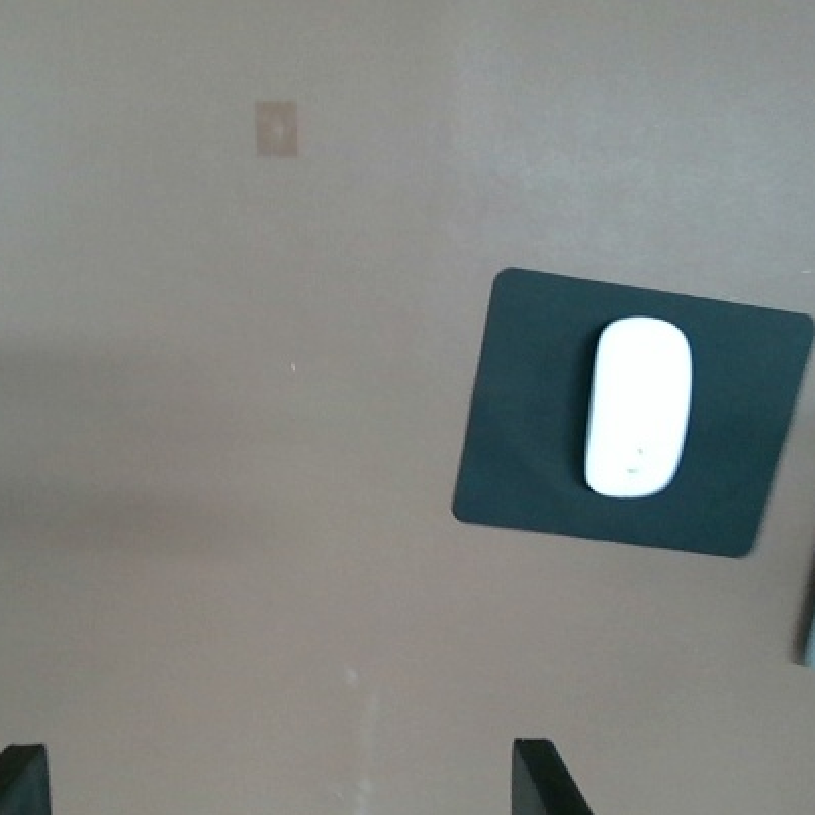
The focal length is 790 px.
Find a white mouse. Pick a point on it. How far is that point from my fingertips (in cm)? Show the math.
Where the fingertips would meet: pixel (284, 756), depth ≈ 16.4 cm
White mouse: pixel (640, 405), depth ≈ 47.3 cm
Forward = object depth - fingertip depth = 47.3 - 16.4 = 30.9 cm
Right of the fingertips ≈ 19.6 cm
Down from the fingertips ≈ -9.5 cm
Distance = √(forward² + right² + down²) = √(30.9² + 19.6² + (-9.5)²) = 37.8 cm
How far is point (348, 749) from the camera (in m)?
0.550
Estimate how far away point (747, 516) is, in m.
0.518
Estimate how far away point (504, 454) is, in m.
0.501
